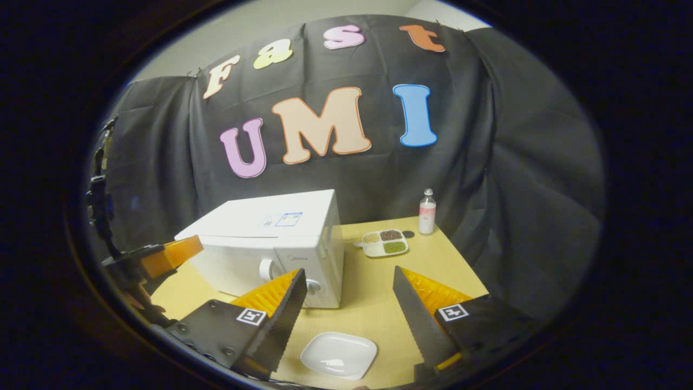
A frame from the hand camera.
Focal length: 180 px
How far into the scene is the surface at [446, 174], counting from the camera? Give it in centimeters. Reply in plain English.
Judging by eye, the surface at [446, 174] is 63.7 cm from the camera.

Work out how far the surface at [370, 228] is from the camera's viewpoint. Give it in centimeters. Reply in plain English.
The camera is separated from the surface at [370, 228] by 70.1 cm.

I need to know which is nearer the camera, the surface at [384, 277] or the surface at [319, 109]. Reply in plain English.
Between the surface at [384, 277] and the surface at [319, 109], the one that comes first in depth is the surface at [384, 277].

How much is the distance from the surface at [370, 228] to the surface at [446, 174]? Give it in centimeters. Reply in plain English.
The estimated distance from the surface at [446, 174] to the surface at [370, 228] is 41.9 cm.

